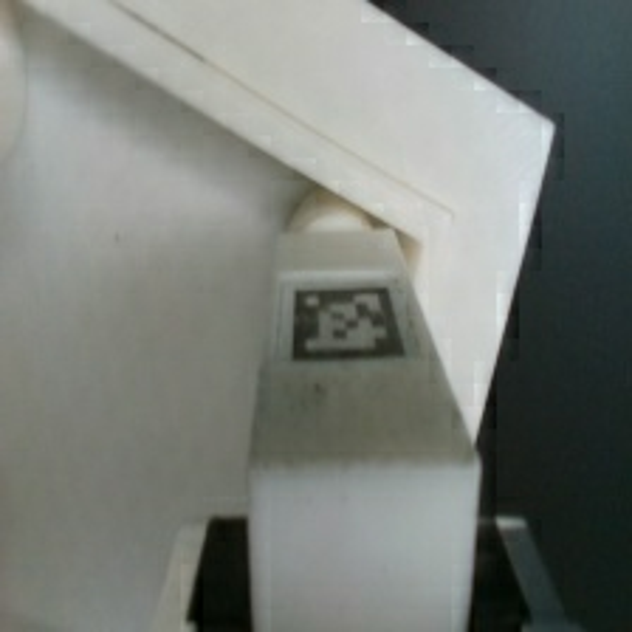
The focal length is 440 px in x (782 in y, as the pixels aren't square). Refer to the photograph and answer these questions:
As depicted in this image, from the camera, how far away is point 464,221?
0.380 feet

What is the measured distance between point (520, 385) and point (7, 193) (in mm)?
173

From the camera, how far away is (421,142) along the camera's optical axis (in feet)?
0.369

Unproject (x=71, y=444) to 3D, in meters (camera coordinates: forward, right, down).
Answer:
(0.156, -0.086, 0.026)

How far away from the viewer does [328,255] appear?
96mm

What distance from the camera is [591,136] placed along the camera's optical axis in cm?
14.2

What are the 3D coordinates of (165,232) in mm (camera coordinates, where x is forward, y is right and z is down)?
(143, -50, -14)

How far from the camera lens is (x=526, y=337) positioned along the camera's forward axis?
6.04 inches

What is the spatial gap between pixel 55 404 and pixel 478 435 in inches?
5.81

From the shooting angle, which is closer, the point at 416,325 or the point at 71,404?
the point at 416,325

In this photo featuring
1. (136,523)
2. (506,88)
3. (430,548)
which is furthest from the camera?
(136,523)

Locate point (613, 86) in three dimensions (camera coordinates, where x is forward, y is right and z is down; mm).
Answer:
(140, 92, -40)

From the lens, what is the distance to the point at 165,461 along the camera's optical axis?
15.7 cm

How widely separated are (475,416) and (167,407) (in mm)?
100

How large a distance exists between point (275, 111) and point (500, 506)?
4.59 inches

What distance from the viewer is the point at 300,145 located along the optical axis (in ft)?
0.369

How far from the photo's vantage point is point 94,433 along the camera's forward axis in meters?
0.155

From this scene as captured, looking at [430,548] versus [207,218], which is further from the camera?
[207,218]

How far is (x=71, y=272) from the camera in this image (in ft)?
0.476

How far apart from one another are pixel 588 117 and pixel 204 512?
0.148 meters

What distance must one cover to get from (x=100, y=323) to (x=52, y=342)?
0.017 m

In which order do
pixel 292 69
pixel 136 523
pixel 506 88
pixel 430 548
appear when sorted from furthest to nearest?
1. pixel 136 523
2. pixel 506 88
3. pixel 292 69
4. pixel 430 548

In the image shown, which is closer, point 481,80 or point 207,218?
point 481,80
